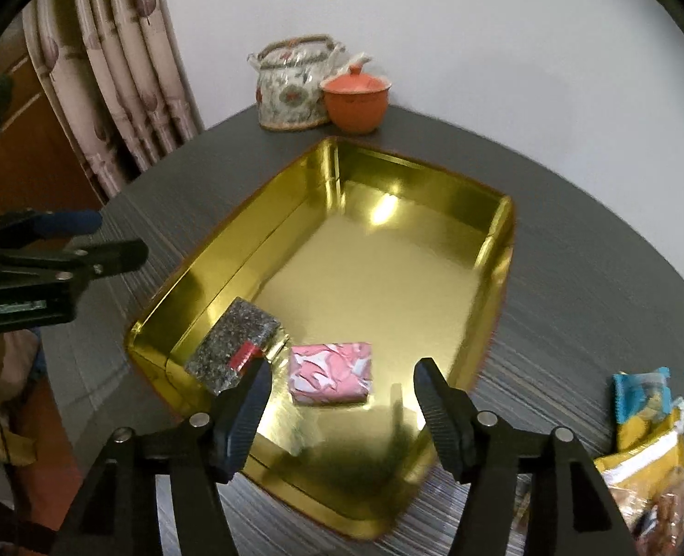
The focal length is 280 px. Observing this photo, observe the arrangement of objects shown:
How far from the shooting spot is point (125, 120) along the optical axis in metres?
0.58

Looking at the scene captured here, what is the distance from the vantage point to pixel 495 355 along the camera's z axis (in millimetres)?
171

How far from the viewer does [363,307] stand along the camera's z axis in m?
0.19

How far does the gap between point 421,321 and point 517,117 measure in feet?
1.06

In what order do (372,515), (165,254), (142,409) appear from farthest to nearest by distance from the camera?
1. (165,254)
2. (142,409)
3. (372,515)

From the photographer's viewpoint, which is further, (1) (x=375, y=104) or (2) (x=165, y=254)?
(1) (x=375, y=104)

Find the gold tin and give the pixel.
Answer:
(495, 272)

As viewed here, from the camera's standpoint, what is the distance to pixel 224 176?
0.31m

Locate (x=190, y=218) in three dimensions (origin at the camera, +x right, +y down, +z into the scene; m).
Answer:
(-0.159, -0.063, 0.266)

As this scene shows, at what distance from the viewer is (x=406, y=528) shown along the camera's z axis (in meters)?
0.11

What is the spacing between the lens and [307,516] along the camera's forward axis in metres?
0.09

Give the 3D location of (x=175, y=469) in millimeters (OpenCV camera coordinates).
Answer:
(-43, 49, 52)

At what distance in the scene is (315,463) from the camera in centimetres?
13.8

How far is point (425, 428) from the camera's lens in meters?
0.15

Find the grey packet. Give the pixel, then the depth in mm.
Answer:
(232,348), 151 mm

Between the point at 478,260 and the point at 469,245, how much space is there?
0.052 feet

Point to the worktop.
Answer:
(597, 262)

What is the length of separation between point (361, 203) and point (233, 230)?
4.60 inches

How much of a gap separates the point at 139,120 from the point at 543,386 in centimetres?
108.6

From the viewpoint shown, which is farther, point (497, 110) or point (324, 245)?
point (497, 110)

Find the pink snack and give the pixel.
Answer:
(329, 379)
